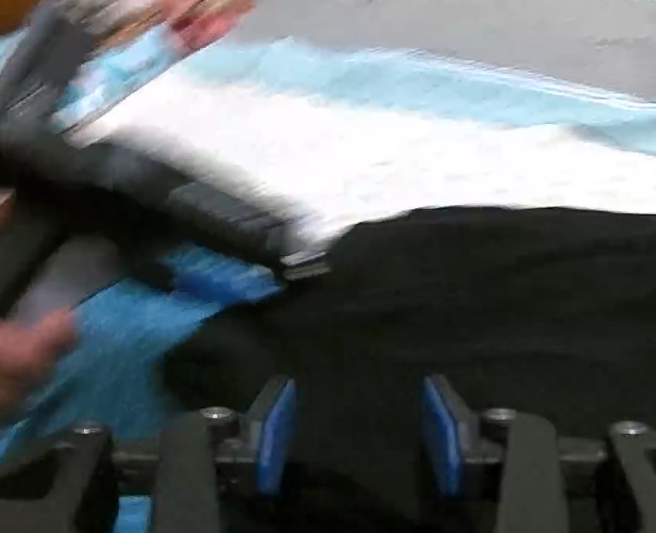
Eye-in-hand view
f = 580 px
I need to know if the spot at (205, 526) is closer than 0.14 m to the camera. Yep.
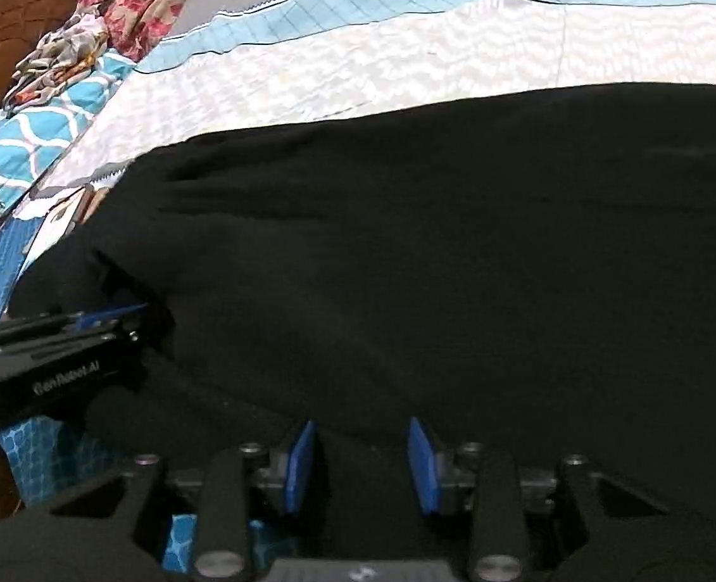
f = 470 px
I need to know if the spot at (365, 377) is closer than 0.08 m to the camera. Nope.
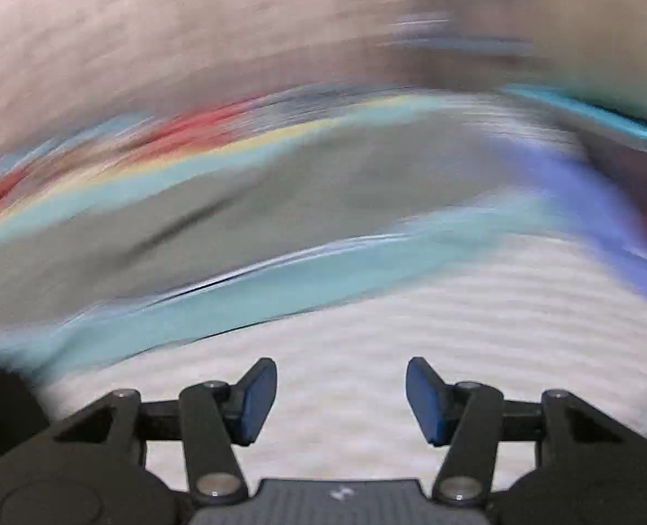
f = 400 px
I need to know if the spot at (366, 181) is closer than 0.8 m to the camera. Yep.
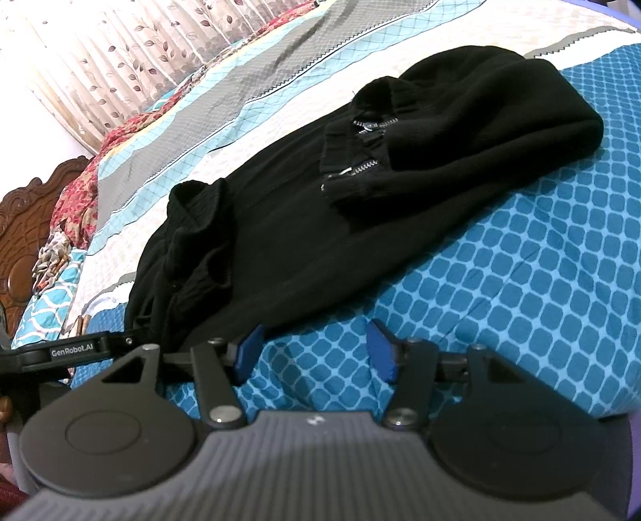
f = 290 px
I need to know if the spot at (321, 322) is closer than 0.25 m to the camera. Yep.
